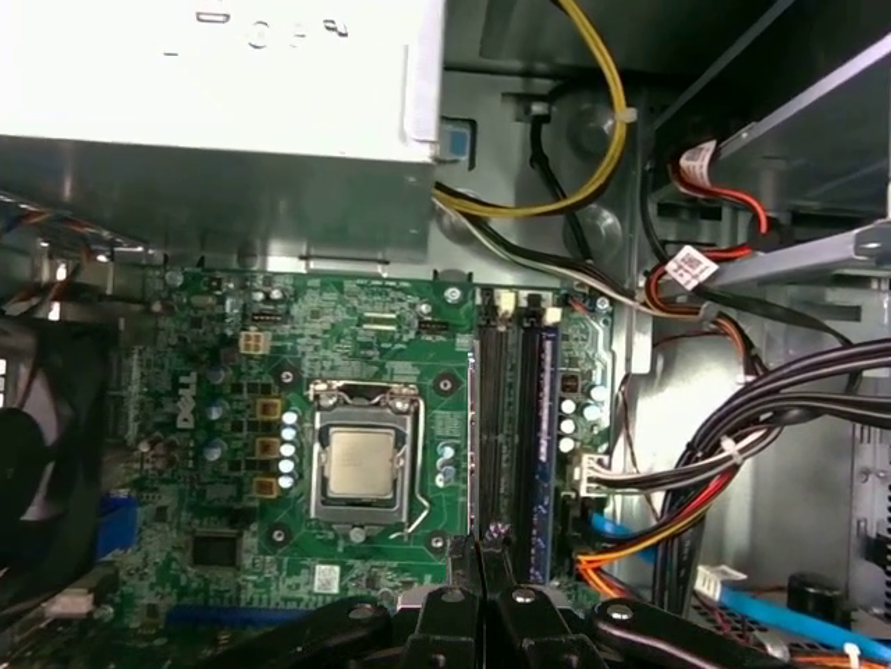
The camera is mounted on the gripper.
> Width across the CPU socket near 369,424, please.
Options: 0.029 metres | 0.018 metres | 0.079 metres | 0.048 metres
0.048 metres
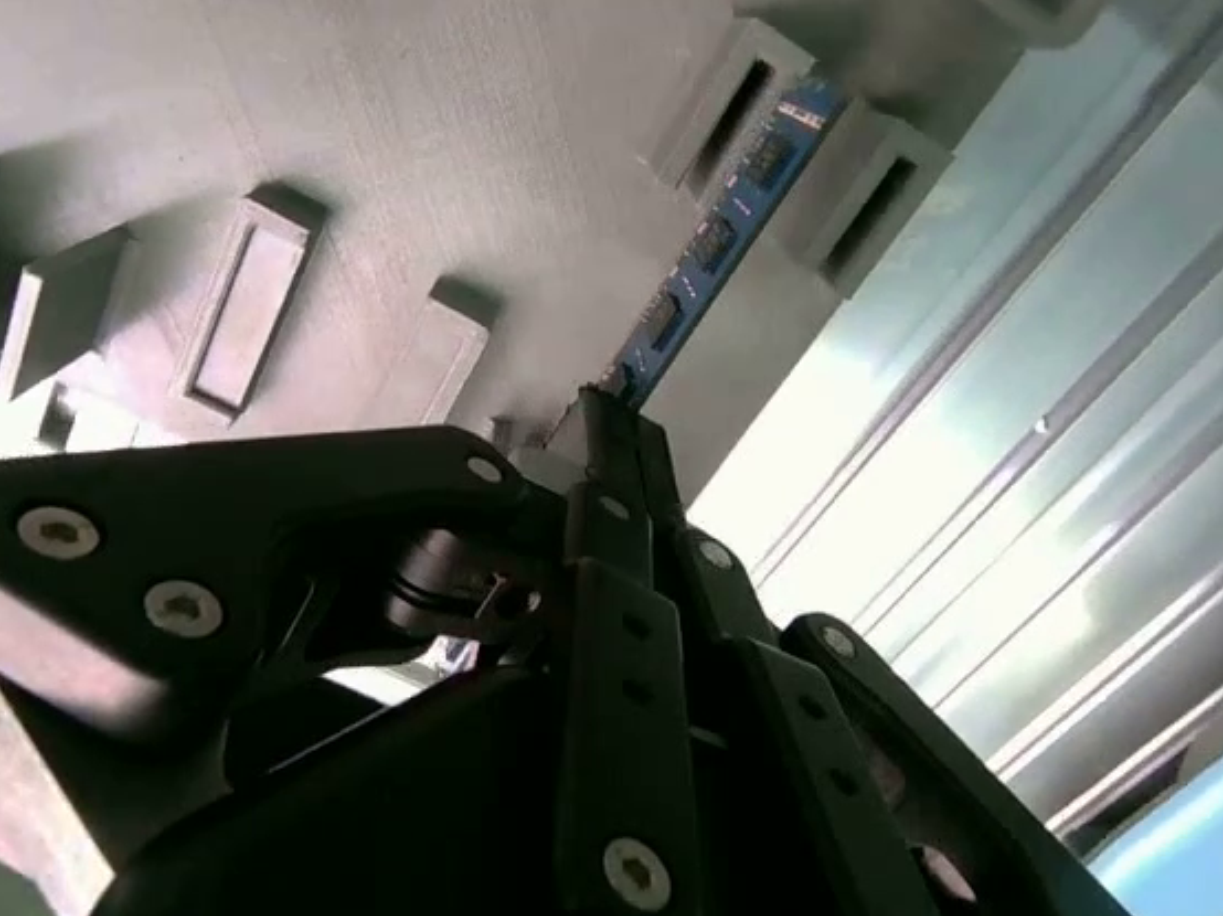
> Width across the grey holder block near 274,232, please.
0.017 metres.
